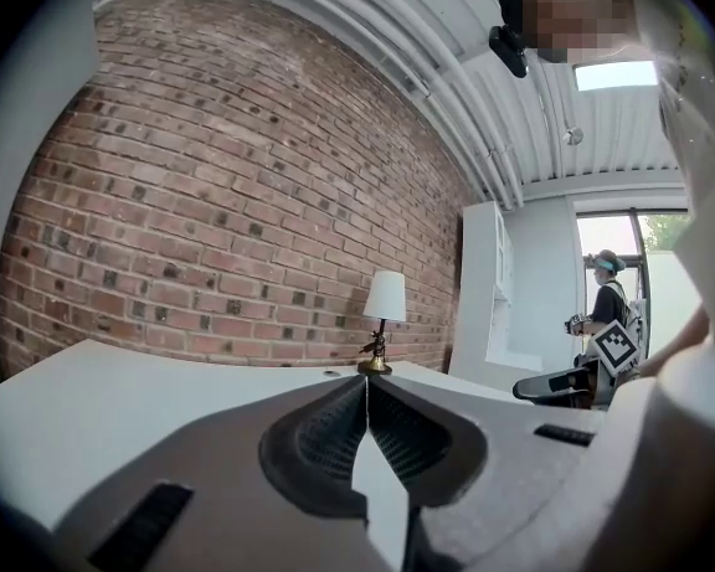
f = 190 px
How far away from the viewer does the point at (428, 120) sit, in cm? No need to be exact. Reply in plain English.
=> Roughly 118 cm.
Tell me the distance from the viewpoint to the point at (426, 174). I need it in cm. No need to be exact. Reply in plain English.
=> It's about 109 cm away.
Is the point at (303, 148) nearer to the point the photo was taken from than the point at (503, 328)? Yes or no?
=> Yes.
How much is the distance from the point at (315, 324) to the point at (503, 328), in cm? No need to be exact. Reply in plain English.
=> I get 169 cm.
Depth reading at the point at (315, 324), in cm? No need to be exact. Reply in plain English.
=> The depth is 63 cm.
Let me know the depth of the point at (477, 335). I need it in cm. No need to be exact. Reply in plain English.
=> I'd estimate 109 cm.
